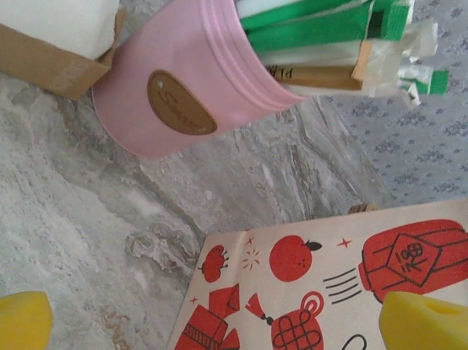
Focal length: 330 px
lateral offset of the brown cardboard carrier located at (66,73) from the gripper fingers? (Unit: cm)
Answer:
left 10 cm
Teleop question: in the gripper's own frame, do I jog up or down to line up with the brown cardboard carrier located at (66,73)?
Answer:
up
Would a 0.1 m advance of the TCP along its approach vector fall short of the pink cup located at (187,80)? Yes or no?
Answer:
yes
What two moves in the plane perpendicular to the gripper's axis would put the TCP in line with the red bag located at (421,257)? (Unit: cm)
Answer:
right 12 cm; down 4 cm
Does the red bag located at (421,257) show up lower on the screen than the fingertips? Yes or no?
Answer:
no
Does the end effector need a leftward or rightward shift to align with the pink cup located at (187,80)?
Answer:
left
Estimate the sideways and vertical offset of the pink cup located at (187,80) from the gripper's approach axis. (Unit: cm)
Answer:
left 2 cm; up 4 cm
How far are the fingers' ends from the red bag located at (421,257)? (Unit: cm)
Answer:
around 15 cm
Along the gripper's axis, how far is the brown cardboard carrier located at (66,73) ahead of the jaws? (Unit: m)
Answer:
around 0.17 m
